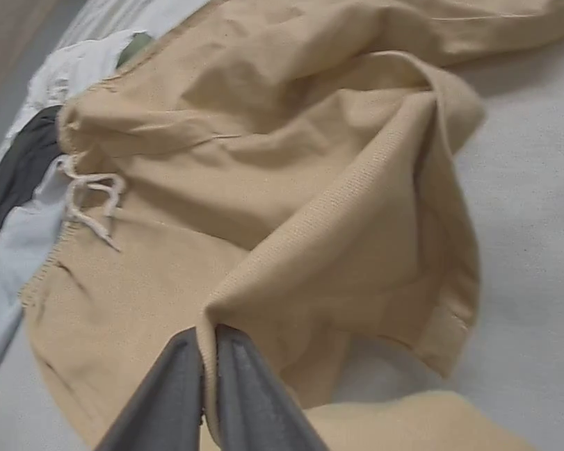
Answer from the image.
Q1. Give me the range from the camera to the spot at pixel (x=230, y=348). Report lengths in mm.
A1. 87 millimeters

Q2. Depth estimate for the spot at pixel (x=75, y=213), please. Report lengths in mm.
A2. 302 millimeters

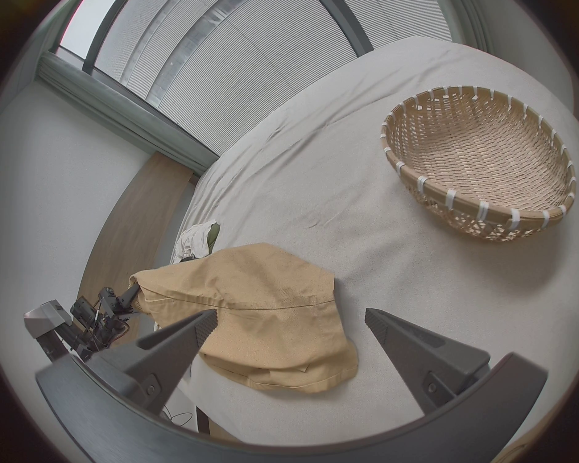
Q3. Give me the range from the camera to the spot at pixel (x=403, y=218). Report lengths in mm.
A3. 187 millimeters

Q4. Depth estimate for the spot at pixel (x=413, y=254), please. Report lengths in mm.
A4. 162 millimeters

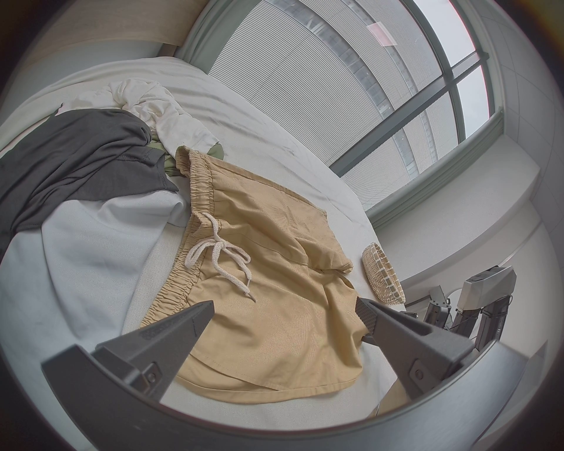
Q5. Give me the range from the camera to the spot at pixel (x=412, y=187). Report lengths in mm.
A5. 1325 millimeters

Q6. Depth estimate for the spot at pixel (x=399, y=150), please. Report lengths in mm.
A6. 1141 millimeters

